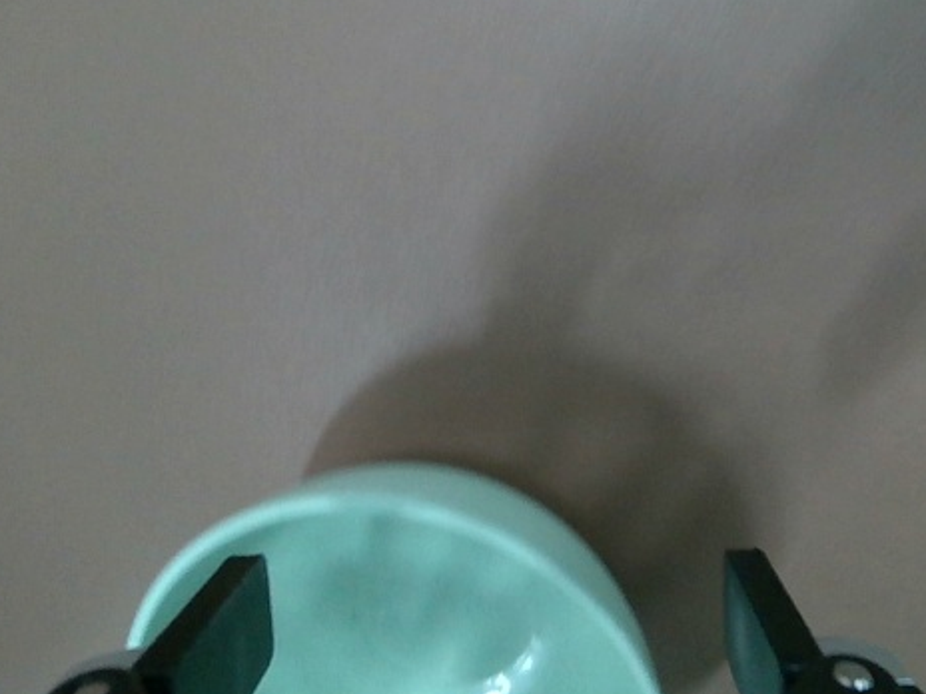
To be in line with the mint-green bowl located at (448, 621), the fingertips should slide 0.02 m to the left.
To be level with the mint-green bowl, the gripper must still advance 0.06 m.
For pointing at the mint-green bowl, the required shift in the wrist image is down.
